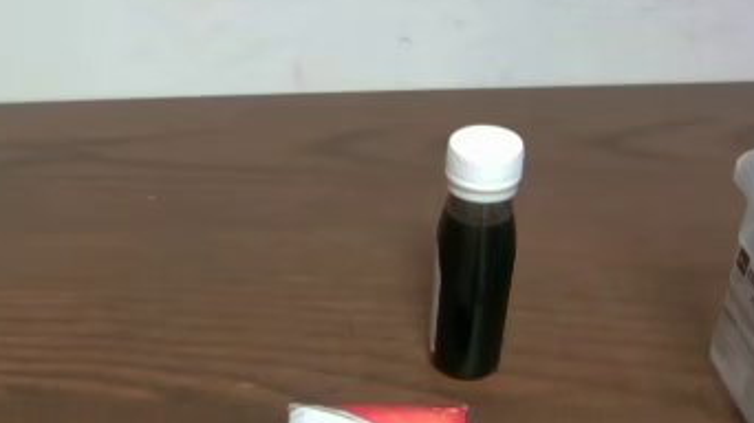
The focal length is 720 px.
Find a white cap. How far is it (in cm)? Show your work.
Location: (483, 148)
Edges: (446, 164), (523, 164)
Apparent span = 523 - 446 = 77 px
Real span ~ 2.9 cm
Distance from the camera = focal length * real span / apparent span = 720 * 2.9 / 77 = 27.1 cm
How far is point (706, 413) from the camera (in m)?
0.305
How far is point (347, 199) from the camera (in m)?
0.461
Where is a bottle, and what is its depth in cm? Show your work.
Location: (475, 258)
Edges: (438, 248), (514, 255)
Apparent span = sqrt((514 - 438)**2 + (255 - 248)**2) = 76 px
Real span ~ 3.1 cm
Distance from the camera = focal length * real span / apparent span = 720 * 3.1 / 76 = 29.4 cm
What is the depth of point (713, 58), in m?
0.551
